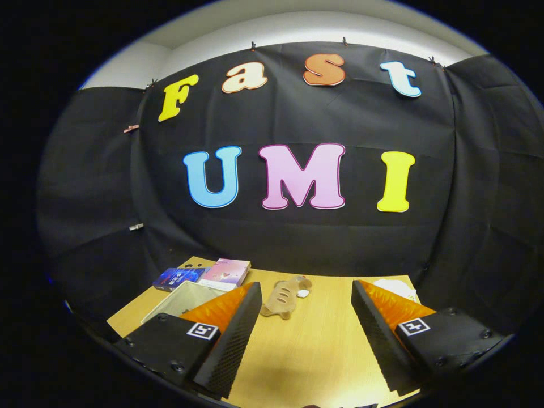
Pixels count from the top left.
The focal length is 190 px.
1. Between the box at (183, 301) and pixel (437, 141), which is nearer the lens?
the box at (183, 301)
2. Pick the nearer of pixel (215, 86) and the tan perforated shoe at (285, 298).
the tan perforated shoe at (285, 298)
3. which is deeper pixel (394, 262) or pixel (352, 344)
pixel (394, 262)
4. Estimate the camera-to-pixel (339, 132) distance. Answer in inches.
27.6 inches
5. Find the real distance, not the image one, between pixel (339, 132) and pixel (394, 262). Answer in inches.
30.8 inches
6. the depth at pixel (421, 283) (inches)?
29.2 inches
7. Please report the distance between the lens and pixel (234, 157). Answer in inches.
32.8 inches
